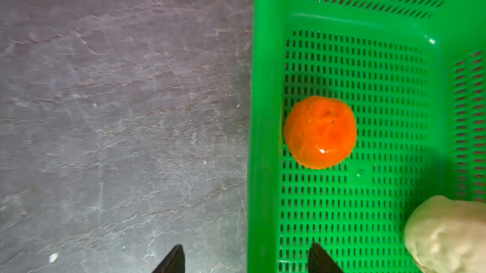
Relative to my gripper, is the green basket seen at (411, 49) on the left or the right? right
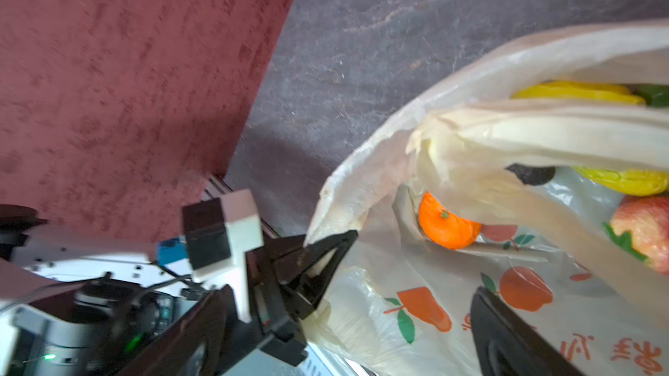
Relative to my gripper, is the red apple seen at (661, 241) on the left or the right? right
